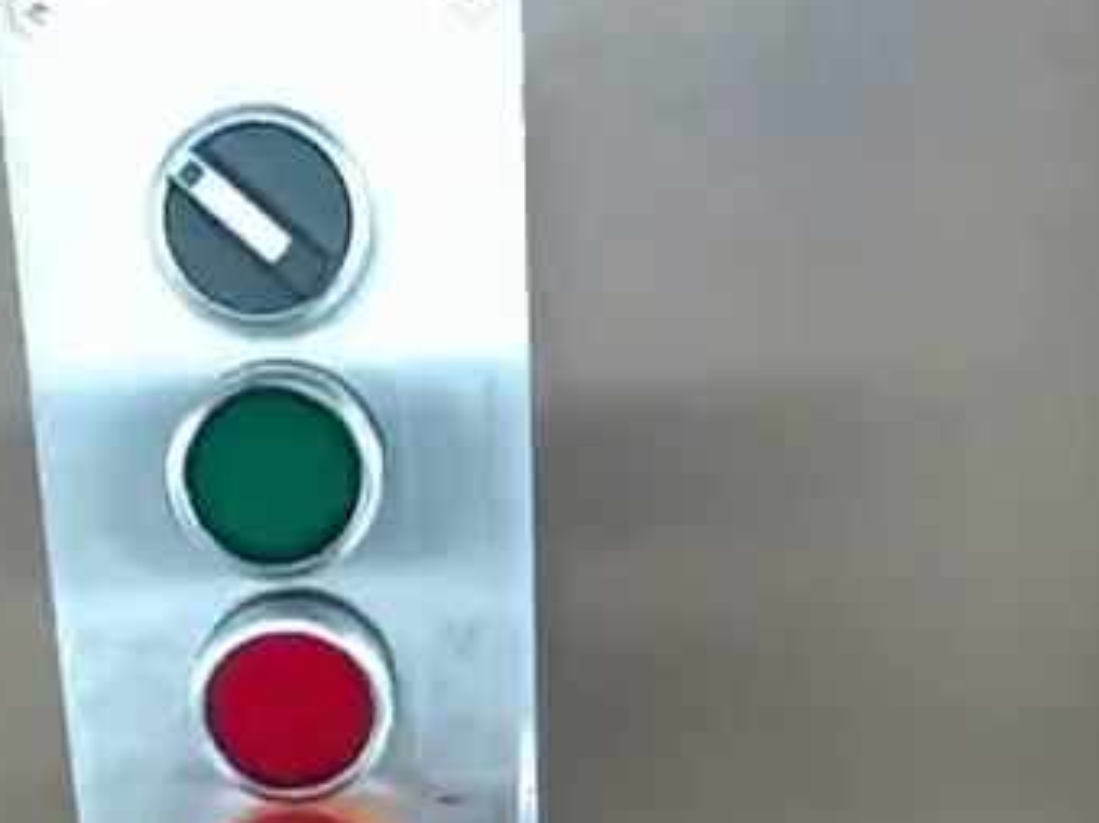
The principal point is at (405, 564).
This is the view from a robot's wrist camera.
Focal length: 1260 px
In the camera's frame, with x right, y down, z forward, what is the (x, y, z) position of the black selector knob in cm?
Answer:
(-1.8, -4.4, 15.9)
